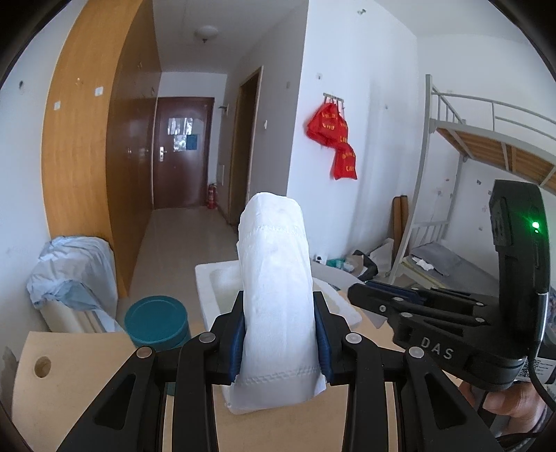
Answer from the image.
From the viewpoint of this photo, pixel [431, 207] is 188.8 cm away.
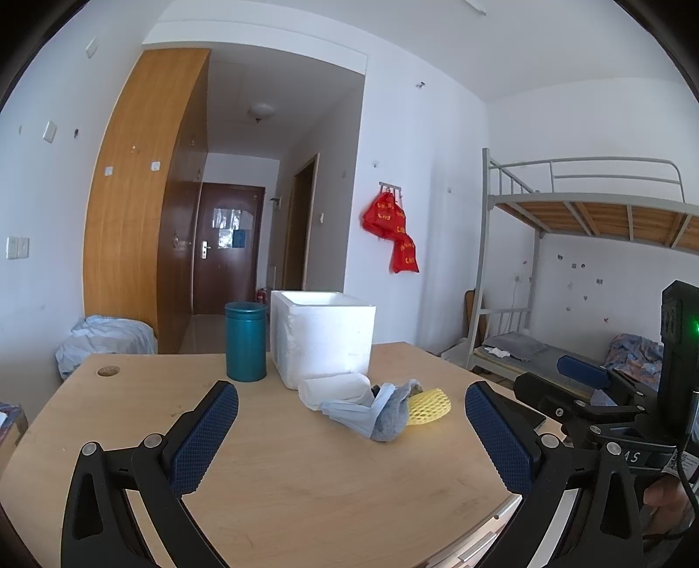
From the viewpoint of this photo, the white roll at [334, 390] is 43.8 cm away.
